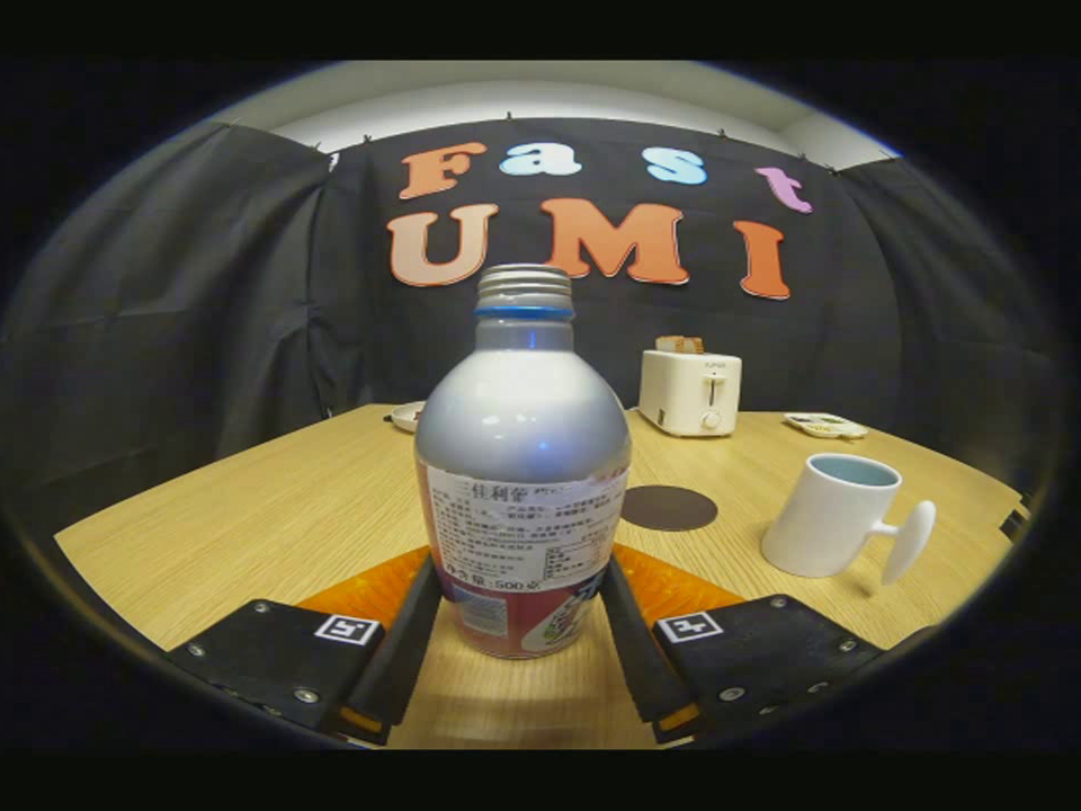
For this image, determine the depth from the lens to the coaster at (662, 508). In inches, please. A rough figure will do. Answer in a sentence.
The coaster at (662, 508) sits 13 inches from the camera.

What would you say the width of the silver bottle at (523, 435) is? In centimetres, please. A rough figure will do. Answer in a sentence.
Edge to edge, the silver bottle at (523, 435) spans 6 centimetres.

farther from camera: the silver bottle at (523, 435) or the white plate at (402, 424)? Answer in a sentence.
Of the silver bottle at (523, 435) and the white plate at (402, 424), the one with the larger depth is the white plate.

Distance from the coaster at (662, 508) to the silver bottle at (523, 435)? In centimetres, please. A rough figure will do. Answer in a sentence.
The direct distance between the silver bottle at (523, 435) and the coaster at (662, 508) works out to 29 centimetres.

